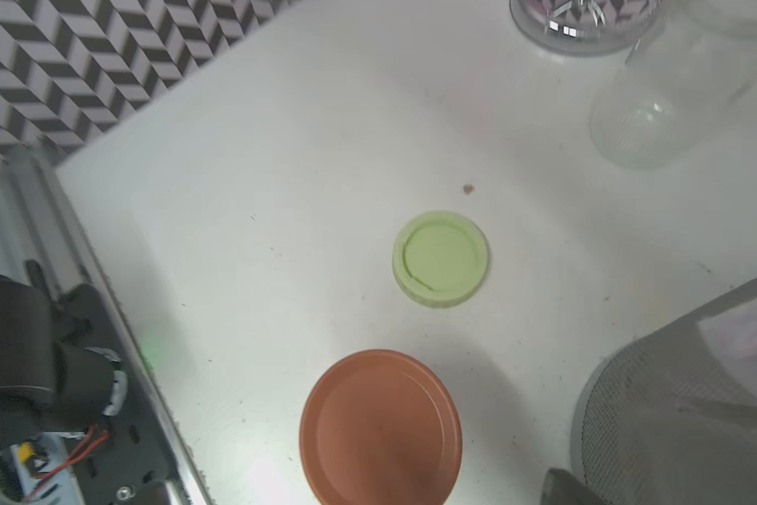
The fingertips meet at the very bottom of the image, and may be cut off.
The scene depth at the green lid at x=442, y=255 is 321 millimeters.
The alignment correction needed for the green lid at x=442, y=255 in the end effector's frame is 94 millimeters right and 32 millimeters down.
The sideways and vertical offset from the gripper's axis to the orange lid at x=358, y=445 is 11 millimeters right and 66 millimeters down.
